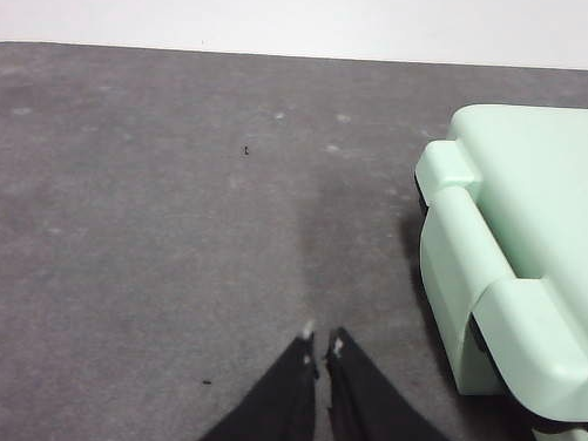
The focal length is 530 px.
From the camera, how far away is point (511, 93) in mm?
610

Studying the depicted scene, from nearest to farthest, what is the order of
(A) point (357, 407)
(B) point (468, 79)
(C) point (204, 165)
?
(A) point (357, 407) → (C) point (204, 165) → (B) point (468, 79)

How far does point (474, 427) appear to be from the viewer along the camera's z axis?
9.33 inches

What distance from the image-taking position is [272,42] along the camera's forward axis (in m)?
0.679

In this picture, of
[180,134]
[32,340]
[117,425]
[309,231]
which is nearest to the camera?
[117,425]

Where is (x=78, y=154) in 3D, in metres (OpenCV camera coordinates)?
(-0.172, -0.053, 0.437)

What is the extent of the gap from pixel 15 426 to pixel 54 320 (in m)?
0.063

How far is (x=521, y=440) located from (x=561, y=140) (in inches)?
6.35

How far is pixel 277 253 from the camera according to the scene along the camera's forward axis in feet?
1.112

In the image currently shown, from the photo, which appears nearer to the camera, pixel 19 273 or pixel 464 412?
pixel 464 412

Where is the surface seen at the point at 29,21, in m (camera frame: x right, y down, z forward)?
(-0.315, -0.239, 0.659)

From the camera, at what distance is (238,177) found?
41.8 centimetres

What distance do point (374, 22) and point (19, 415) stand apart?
586 millimetres

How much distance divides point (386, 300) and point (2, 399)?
7.66 inches

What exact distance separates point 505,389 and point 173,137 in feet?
1.186

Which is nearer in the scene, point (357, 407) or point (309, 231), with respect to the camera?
point (357, 407)

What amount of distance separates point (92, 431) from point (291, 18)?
1.817 feet

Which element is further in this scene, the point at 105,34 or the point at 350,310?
the point at 105,34

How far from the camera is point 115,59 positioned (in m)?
0.640

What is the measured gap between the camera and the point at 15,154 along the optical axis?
43.3 centimetres

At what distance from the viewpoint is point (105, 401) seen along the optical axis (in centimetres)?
24.5

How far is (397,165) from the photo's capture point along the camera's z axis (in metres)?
0.446

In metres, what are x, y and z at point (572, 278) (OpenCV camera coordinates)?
(0.103, 0.022, 0.194)
